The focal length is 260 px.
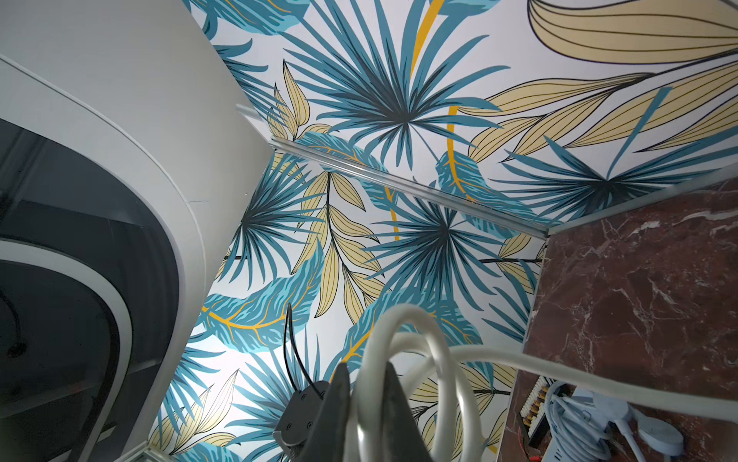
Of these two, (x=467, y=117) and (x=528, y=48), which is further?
(x=467, y=117)

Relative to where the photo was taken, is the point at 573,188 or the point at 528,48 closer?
the point at 528,48

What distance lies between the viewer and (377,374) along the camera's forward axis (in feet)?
0.278

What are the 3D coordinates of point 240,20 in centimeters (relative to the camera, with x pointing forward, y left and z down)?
(50.6, 24.0, -37.6)

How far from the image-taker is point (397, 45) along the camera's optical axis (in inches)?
16.25

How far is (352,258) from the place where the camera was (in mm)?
852

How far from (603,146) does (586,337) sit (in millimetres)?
329

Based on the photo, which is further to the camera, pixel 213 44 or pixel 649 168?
pixel 213 44

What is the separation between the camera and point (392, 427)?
0.215ft

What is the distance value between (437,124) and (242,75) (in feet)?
1.731

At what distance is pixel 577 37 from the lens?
30.4 cm

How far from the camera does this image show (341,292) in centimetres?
83.4

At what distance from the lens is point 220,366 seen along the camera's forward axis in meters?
0.818

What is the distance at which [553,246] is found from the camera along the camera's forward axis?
2.266 feet

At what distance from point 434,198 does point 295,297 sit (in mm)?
548

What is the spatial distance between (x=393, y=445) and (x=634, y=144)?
1.840 feet

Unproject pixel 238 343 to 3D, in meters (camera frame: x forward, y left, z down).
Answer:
(0.827, 0.397, 0.346)
